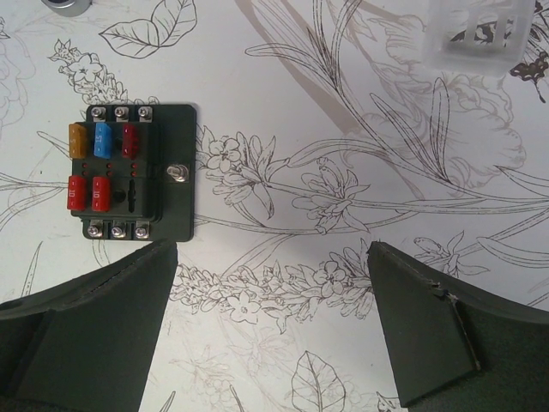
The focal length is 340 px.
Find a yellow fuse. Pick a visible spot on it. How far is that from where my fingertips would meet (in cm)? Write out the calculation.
Where the fingertips would meet: at (264, 248), depth: about 14.9 cm
Yellow fuse: at (77, 132), depth: about 18.8 cm
Forward = object depth - fingertip depth = 18.8 - 14.9 = 3.9 cm
Right of the fingertips: about -10.7 cm
Down from the fingertips: about -6.0 cm
Total distance = sqrt(forward^2 + right^2 + down^2) = sqrt(3.9^2 + (-10.7)^2 + (-6.0)^2) = 12.9 cm
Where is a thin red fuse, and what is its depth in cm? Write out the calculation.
Position in the image: (101, 184)
Edge pixels: (101, 177), (101, 211)
Size in pixels = 211 - 177 = 34 px
True size: about 1.9 cm
Distance = focal length * true size / size in pixels = 340 * 1.9 / 34 = 19.0 cm
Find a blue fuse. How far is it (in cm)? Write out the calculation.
Position in the image: (104, 133)
Edge pixels: (102, 157), (104, 124)
Size in pixels = sqrt((104 - 102)^2 + (157 - 124)^2) = 33 px
True size: about 1.9 cm
Distance = focal length * true size / size in pixels = 340 * 1.9 / 33 = 19.6 cm
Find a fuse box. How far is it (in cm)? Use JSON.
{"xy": [132, 152], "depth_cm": 18.9}
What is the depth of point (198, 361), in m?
0.21
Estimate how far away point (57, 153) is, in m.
0.22
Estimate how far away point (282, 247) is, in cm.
20.9
